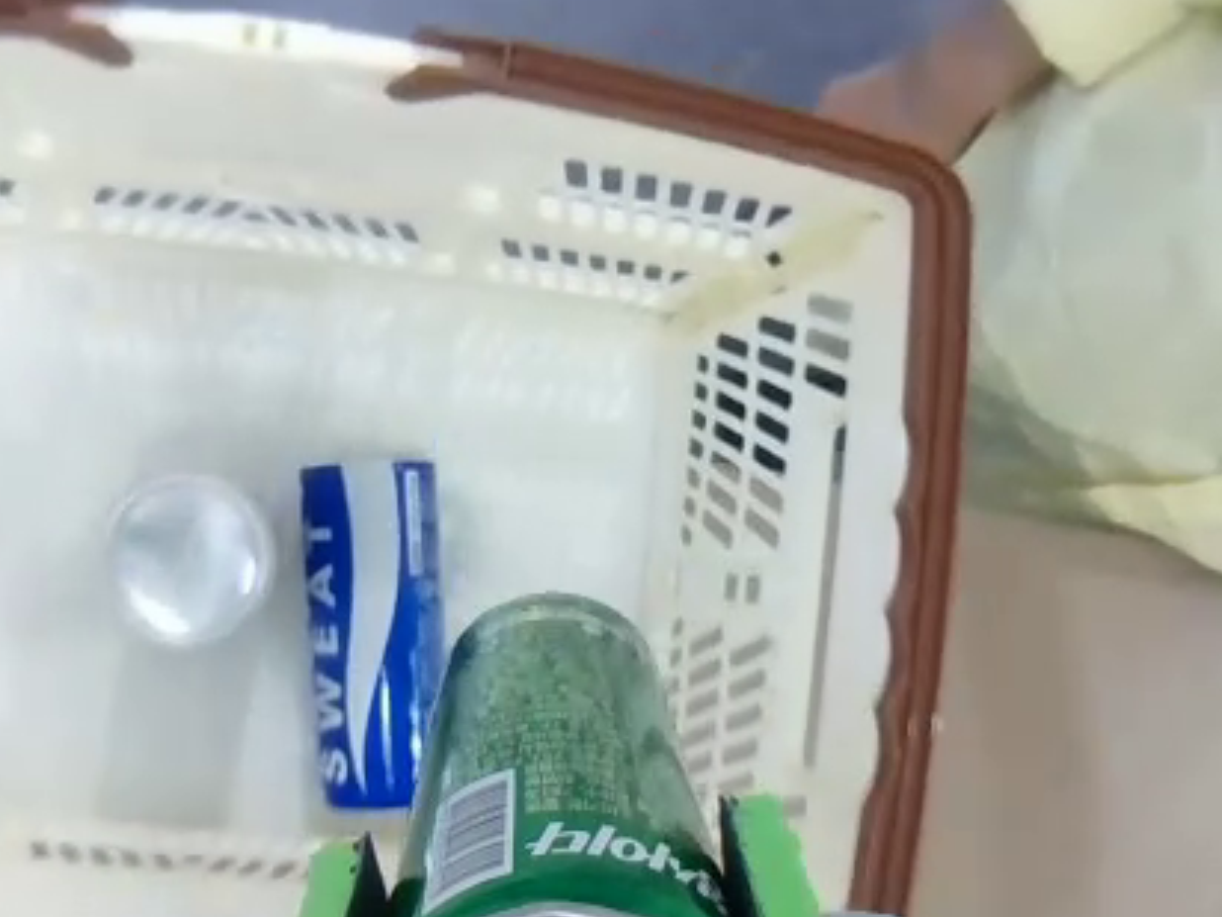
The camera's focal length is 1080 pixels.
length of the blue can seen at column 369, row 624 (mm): 128
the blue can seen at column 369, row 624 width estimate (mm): 48
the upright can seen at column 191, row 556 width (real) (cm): 6.3
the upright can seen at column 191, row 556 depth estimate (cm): 39.6
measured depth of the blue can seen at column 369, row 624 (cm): 39.1
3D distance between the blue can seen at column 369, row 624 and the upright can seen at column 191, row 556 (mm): 74
